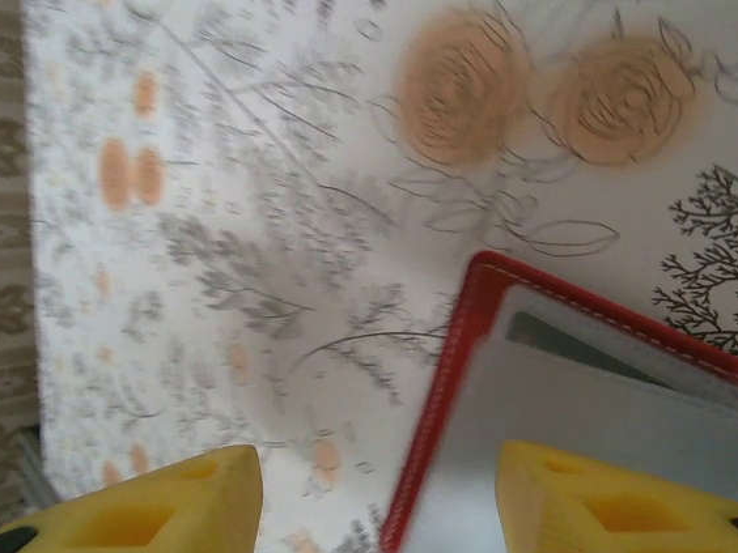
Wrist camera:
Prompt: Compute the depth of point 582,153 in camera coordinates. [mm] Just the number.
Response: 112

Prompt: Compute the depth of point 16,17 in camera coordinates. [mm] Just the number.
Response: 400

Prompt: Compute the depth of point 92,29 in camera coordinates. [mm] Just the number.
Response: 276

Prompt: Compute the depth of point 228,356 in camera coordinates. [mm] Just the number.
Response: 220

Prompt: Compute the depth of point 259,441 in camera coordinates. [mm] Just the number.
Response: 212

Prompt: Compute the depth of point 70,149 in camera coordinates. [mm] Just the number.
Response: 317

Prompt: how far away is point 210,97 from the camera in this shot
[mm] Just the number.
Response: 207

